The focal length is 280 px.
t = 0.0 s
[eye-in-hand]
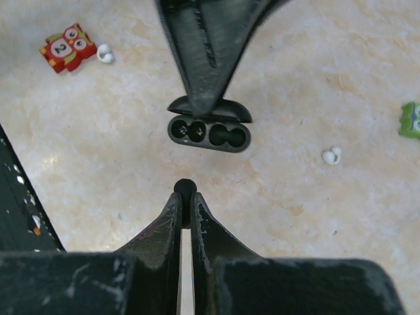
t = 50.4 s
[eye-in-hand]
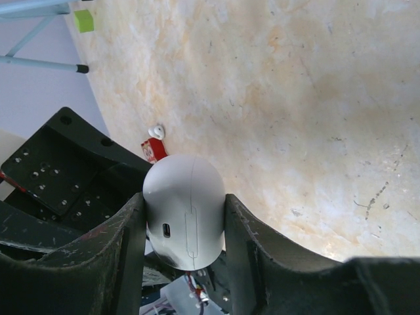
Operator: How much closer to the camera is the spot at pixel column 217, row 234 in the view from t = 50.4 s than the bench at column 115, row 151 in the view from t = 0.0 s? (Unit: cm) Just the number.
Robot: 24.7
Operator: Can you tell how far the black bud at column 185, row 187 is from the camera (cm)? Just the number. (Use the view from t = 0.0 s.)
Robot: 14.7
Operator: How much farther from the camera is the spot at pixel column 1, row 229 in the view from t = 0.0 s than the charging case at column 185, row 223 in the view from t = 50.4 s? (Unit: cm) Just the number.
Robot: 21.2
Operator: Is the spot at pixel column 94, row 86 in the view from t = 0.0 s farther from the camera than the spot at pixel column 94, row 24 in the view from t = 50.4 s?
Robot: Nope
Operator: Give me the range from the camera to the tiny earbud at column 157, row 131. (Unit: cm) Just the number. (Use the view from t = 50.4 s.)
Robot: 39.3
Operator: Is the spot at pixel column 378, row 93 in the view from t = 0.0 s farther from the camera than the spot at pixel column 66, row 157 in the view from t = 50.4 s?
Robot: Yep
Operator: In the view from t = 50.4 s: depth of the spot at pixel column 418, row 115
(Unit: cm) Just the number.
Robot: 13.7
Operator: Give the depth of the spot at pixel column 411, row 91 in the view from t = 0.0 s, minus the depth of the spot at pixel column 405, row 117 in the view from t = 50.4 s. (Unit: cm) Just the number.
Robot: 30.5
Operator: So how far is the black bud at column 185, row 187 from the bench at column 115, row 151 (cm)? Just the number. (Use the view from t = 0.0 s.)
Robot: 26.3
